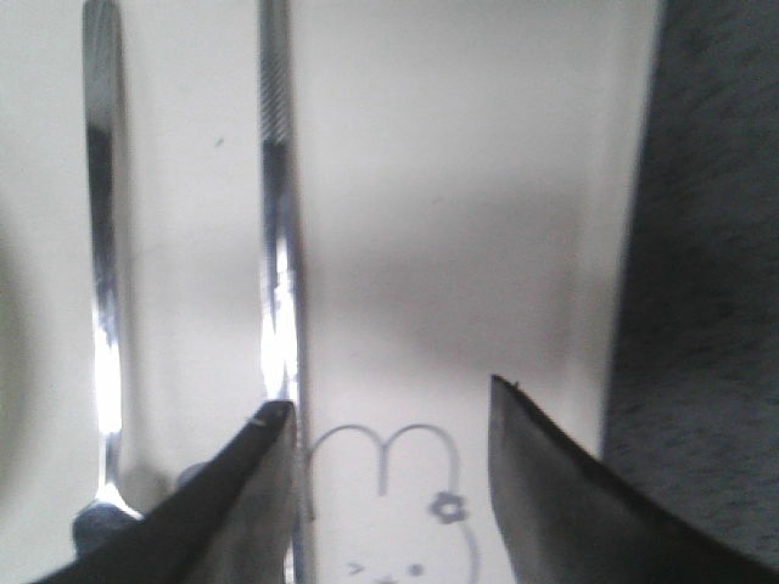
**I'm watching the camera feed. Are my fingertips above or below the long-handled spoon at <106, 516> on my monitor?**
above

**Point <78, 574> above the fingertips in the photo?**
no

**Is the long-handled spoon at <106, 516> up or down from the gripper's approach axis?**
down

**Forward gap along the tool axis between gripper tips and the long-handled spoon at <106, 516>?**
4 cm

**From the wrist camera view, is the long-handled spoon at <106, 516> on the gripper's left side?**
yes

